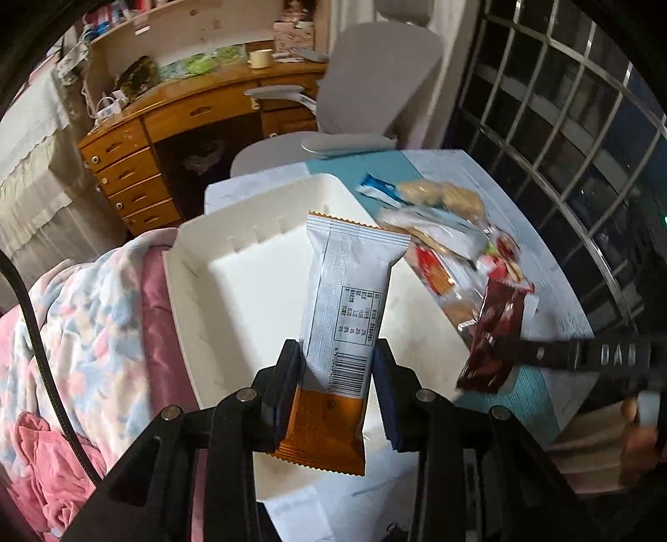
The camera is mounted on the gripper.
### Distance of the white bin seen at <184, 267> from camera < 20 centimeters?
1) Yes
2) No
2)

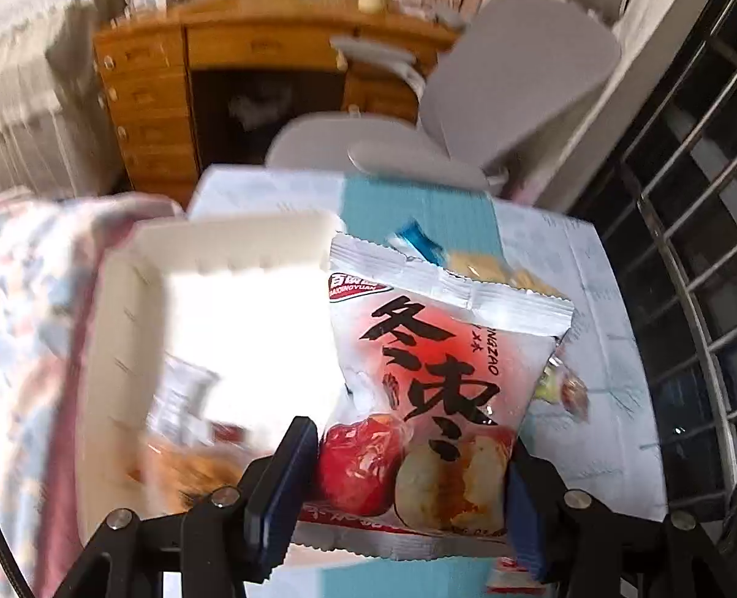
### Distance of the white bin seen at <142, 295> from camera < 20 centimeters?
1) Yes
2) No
2)

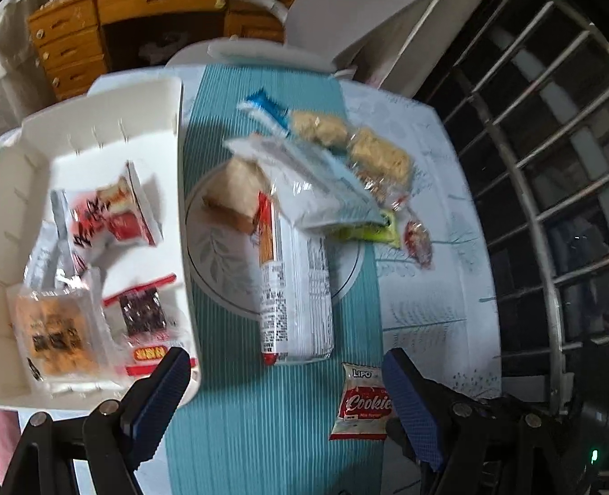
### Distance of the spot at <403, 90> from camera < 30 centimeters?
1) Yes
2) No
2)

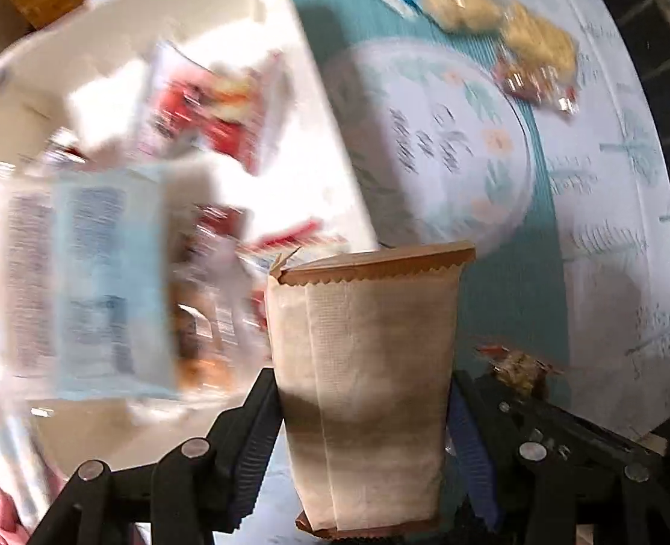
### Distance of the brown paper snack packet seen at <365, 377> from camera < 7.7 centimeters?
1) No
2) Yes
1)

